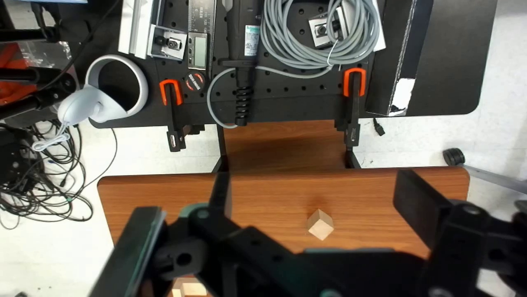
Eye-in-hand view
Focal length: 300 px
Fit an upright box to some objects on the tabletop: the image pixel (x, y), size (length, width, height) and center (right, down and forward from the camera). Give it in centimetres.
1. wooden cube: [320, 224]; [3.5, 3.3, 3.0]; [8.9, 11.7, 47.6] cm

